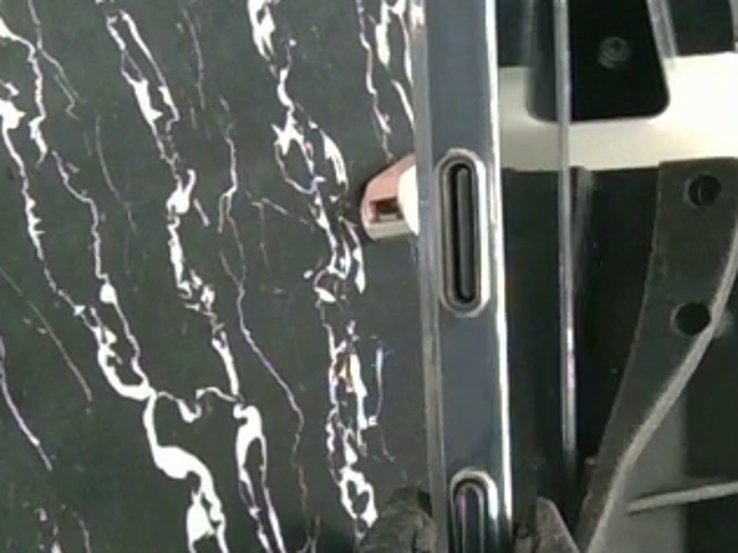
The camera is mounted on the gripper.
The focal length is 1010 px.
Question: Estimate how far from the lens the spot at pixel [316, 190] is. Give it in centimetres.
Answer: 50.1

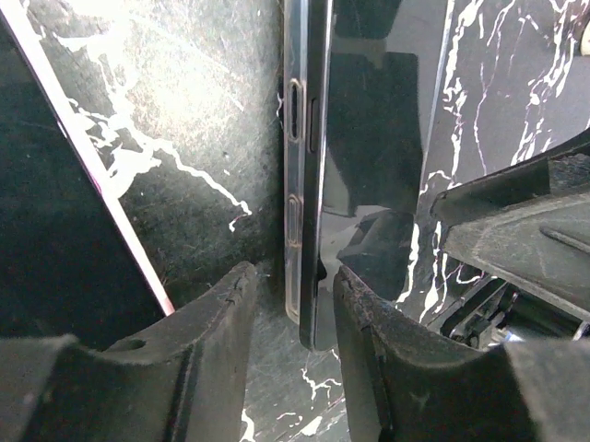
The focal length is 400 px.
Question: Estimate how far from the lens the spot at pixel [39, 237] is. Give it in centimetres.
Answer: 9.7

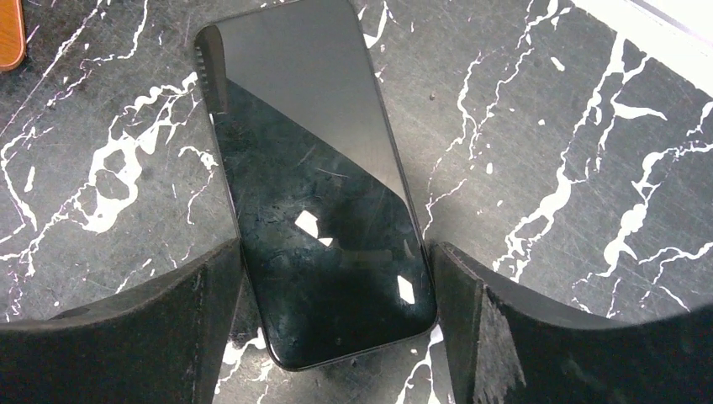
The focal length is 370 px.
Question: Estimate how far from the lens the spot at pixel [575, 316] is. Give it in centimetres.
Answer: 7.2

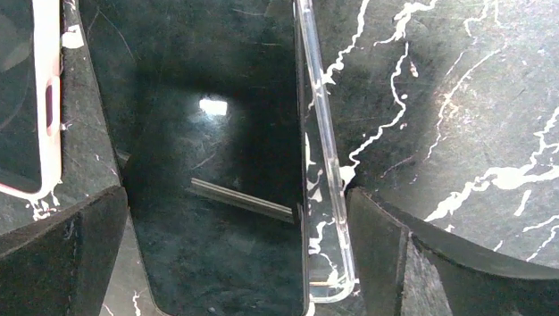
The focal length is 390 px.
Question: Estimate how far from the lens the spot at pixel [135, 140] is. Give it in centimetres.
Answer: 13.5

